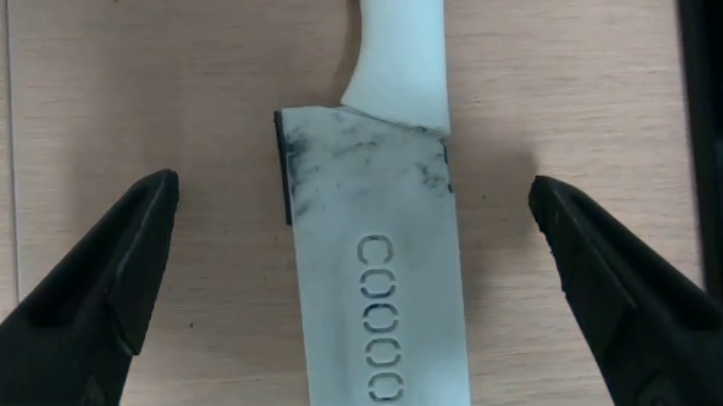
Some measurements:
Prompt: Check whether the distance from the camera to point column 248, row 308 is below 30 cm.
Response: yes

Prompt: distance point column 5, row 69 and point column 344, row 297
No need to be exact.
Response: 11 cm

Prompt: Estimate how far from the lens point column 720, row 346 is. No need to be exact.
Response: 8 cm

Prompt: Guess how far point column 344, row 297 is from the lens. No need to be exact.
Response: 12 cm

